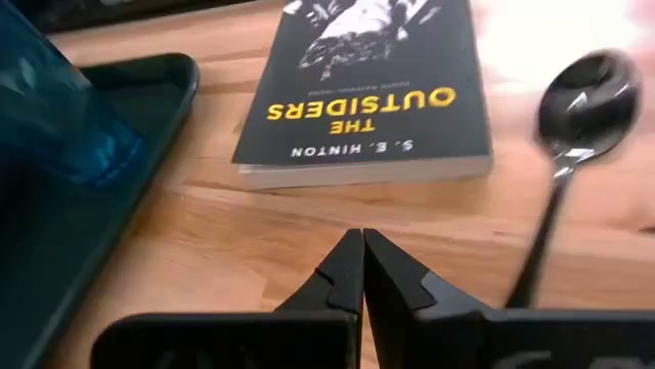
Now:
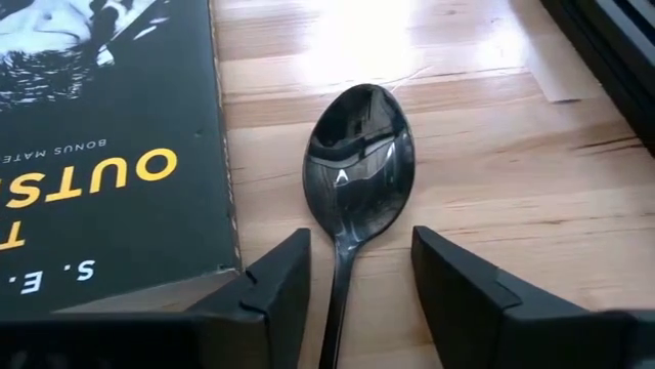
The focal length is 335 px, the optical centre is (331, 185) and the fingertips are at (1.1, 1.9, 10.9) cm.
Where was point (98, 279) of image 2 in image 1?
[415, 150]
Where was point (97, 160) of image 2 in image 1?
[407, 92]
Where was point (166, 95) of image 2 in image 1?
[443, 57]
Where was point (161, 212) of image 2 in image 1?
[447, 122]
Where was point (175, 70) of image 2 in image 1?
[447, 42]
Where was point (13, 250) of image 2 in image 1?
[370, 131]
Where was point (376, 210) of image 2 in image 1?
[602, 135]
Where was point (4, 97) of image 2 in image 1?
[350, 57]
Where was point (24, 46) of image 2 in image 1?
[355, 29]
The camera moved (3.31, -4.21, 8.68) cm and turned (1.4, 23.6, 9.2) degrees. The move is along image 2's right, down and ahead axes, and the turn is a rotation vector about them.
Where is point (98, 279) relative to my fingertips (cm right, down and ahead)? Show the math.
Match in image 1: (415, 150)
Lens distortion: small
Without the rotation = (415, 150) rotated by (-1.4, -23.6, -9.2) degrees = (269, 157)
Shift in x = 269 − 98 = 171 px
Pixels from centre = 269 − 331 = -62 px
Depth = (focal length × move right − pixels from centre × move ahead) ÷ shift = (335 × 3.31 − (-62) × 8.68) ÷ 171 = (1108.85 − (-538.16)) ÷ 171 = 1647.01 ÷ 171 = 9.6 cm
Right of the camera = (x − centre x) × depth ÷ focal length = (98 − 331) × 9.6 ÷ 335 = -6.7 cm
Down from the camera = (y − centre y) × depth ÷ focal length = (279 − 185) × 9.6 ÷ 335 = 2.7 cm
From the fingertips = (right, down, depth) − fingertips = (-6.7, 2.7, 9.6) − (1.1, 1.9, 10.9) = (-7.8, 0.8, -1.3) cm
Between the fingers? no
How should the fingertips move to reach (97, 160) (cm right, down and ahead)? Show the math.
Match in image 1: (407, 92)
Lens distortion: small
Without the rotation = (407, 92) rotated by (-1.4, -23.6, -9.2) degrees = (252, 101)
Shift in x = 252 − 97 = 155 px
Pixels from centre = 252 − 331 = -79 px
Depth = (focal length × move right − pixels from centre × move ahead) ÷ shift = (335 × 3.31 − (-79) × 8.68) ÷ 155 = (1108.85 − (-685.72)) ÷ 155 = 1794.57 ÷ 155 = 11.6 cm
Right of the camera = (x − centre x) × depth ÷ focal length = (97 − 331) × 11.6 ÷ 335 = -8.1 cm
Down from the camera = (y − centre y) × depth ÷ focal length = (160 − 185) × 11.6 ÷ 335 = -0.9 cm
From the fingertips = (right, down, depth) − fingertips = (-8.1, -0.9, 11.6) − (1.1, 1.9, 10.9) = (-9.2, -2.8, 0.7) cm
Between the fingers? no
